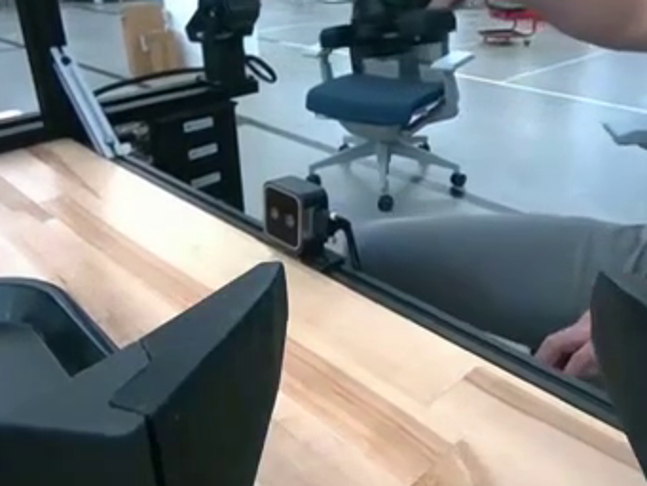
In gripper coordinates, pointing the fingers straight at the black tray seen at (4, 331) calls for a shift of 24.9 cm left and 16.3 cm down.
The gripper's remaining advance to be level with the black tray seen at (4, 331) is 23.0 cm.
